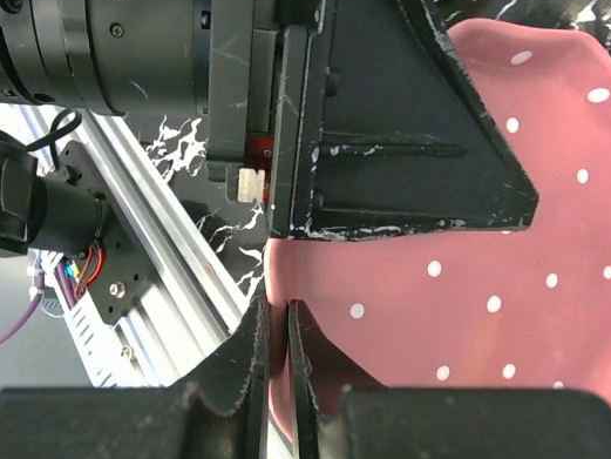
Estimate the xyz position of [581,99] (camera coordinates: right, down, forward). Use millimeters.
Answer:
(98, -46, 169)

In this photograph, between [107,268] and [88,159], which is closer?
[107,268]

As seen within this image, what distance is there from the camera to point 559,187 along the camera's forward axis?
176 mm

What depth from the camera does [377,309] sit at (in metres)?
0.163

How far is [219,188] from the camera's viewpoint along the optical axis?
1.196 ft

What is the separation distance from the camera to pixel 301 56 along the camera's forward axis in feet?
0.330

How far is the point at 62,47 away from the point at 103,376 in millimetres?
338

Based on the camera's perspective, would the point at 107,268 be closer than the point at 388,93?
No

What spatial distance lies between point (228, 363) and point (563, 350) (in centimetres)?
15.3

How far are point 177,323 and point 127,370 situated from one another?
0.067m

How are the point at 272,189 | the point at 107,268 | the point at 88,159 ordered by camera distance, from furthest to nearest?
the point at 88,159, the point at 107,268, the point at 272,189

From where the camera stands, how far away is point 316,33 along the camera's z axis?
0.099m

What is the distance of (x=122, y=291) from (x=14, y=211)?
105mm

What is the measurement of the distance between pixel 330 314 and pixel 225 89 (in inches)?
3.22

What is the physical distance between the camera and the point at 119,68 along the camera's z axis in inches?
4.84

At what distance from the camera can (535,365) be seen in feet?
0.599

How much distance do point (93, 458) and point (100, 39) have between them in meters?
0.117

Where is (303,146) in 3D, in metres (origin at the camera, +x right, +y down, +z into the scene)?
(-0.001, -0.019, 0.107)

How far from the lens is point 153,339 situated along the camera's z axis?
0.366 meters

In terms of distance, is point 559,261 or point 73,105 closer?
point 73,105

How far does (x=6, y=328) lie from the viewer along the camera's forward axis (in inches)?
18.51

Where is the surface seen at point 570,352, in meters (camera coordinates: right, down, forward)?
(0.106, 0.049, 0.185)

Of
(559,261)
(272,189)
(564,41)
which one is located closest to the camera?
(272,189)
